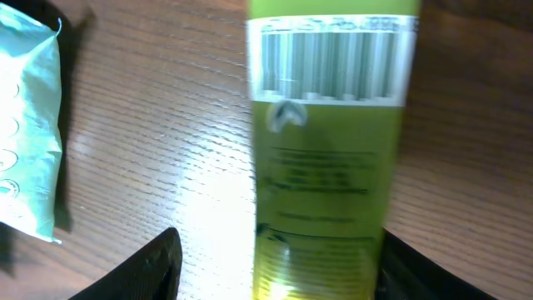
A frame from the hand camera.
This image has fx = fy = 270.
Should the arm shift up or down, in the image from its camera, to be aimed at the package at column 30, row 82? Reply in plain English.
=> To point straight at the package at column 30, row 82, the robot's hand shifts in its camera picture up.
Is the package at column 30, row 82 to the gripper's left or to its right? Reply in plain English.
=> With respect to the fingers, the package at column 30, row 82 is located on the left.
